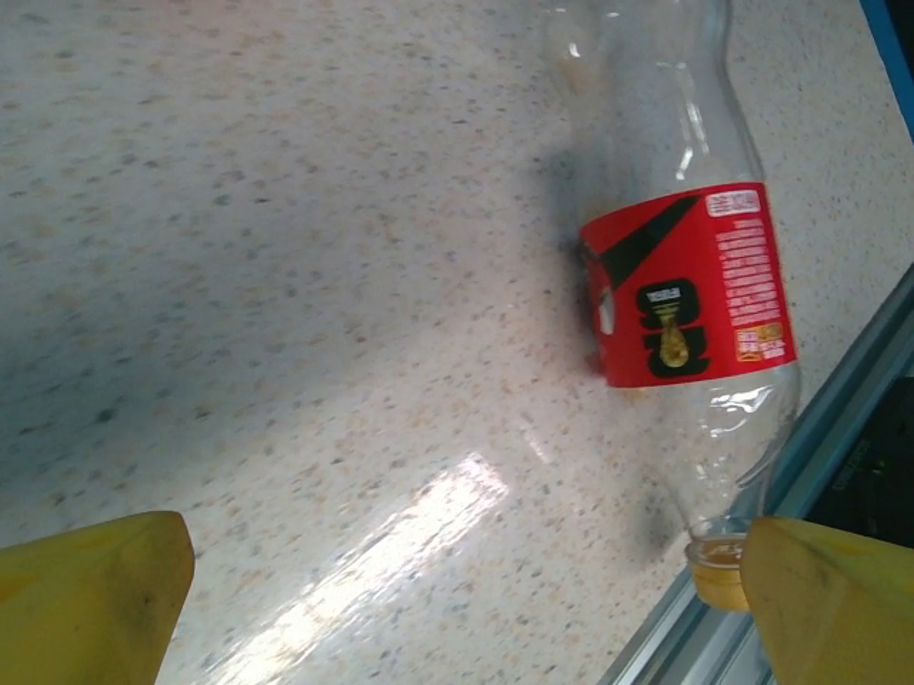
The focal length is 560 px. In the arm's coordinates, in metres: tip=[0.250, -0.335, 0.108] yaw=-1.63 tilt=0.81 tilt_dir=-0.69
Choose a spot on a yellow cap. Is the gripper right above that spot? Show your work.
Yellow cap: at (714, 564)
Where the gripper would land: (307, 491)
Error right in the picture: about 0.146 m
Error up in the picture: about -0.032 m
Picture right, in the arm's axes = (cos(yaw), sin(yaw)) = (cos(-1.63), sin(-1.63)) = (-0.059, -0.998)
Picture up, in the arm's axes = (-sin(yaw), cos(yaw)) = (0.998, -0.059)
Move = error right * picture right + error up * picture up = 0.146 * (-0.059, -0.998) + (-0.032) * (0.998, -0.059) = (-0.041, -0.144) m
New position = tip + move = (0.250, -0.335) + (-0.041, -0.144) = (0.209, -0.479) m
Length of the move = sqrt((-0.041)^2 + (-0.144)^2) = 0.150 m
Lined up (within 0.02 m)? 0.150 >= 0.02, so no
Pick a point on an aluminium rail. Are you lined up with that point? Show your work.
Aluminium rail: at (857, 428)
Where the gripper would land: (307, 491)
Error right in the picture: about 0.339 m
Error up in the picture: about 0.018 m
Picture right, in the arm's axes = (cos(yaw), sin(yaw)) = (cos(-1.63), sin(-1.63)) = (-0.059, -0.998)
Picture up, in the arm's axes = (-sin(yaw), cos(yaw)) = (0.998, -0.059)
Move = error right * picture right + error up * picture up = 0.339 * (-0.059, -0.998) + 0.018 * (0.998, -0.059) = (-0.002, -0.339) m
New position = tip + move = (0.250, -0.335) + (-0.002, -0.339) = (0.248, -0.674) m
Length of the move = sqrt((-0.002)^2 + (-0.339)^2) = 0.339 m
Lined up (within 0.02 m)? 0.339 >= 0.02, so no
